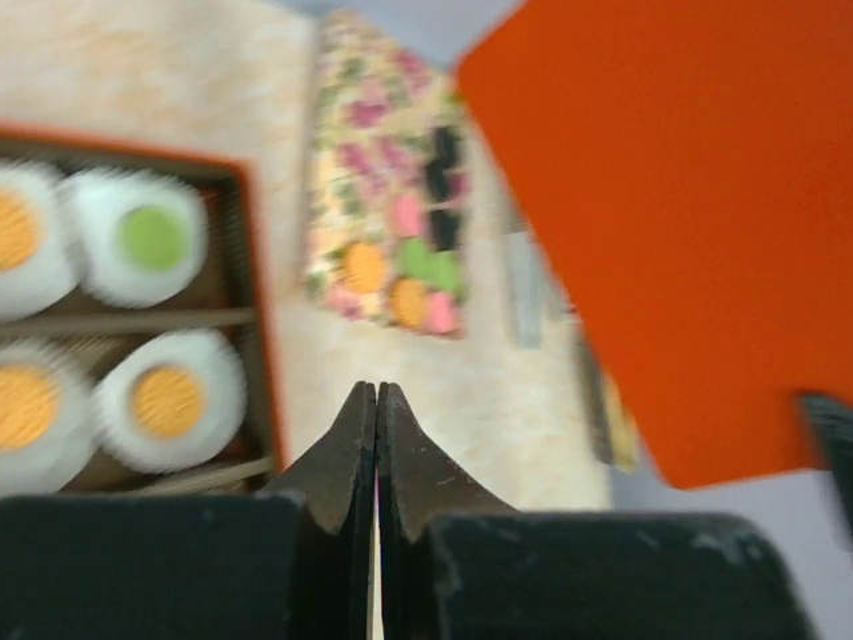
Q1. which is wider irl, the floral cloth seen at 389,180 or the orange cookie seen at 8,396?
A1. floral cloth

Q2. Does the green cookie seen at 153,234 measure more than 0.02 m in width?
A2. Yes.

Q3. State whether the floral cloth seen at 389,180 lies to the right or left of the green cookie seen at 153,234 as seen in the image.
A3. right

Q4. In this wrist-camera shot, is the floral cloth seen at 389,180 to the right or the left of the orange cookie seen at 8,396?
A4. right

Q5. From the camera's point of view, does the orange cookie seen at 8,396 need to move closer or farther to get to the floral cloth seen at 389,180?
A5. farther

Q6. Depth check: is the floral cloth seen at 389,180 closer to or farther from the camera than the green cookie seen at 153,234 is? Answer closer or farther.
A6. farther

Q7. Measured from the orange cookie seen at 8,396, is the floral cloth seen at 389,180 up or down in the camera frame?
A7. up

